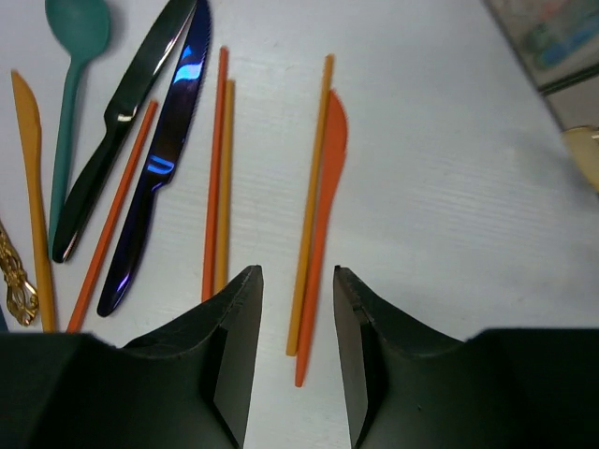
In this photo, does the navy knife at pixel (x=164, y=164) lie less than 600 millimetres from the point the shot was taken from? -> yep
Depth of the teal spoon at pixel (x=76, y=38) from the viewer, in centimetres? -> 21.9 centimetres
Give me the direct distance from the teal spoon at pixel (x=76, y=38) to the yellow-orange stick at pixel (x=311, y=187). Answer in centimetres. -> 16.7 centimetres
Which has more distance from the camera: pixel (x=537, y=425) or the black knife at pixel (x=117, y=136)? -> the black knife at pixel (x=117, y=136)
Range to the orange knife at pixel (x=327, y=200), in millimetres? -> 228 millimetres
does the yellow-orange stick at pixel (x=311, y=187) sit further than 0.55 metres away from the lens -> nope
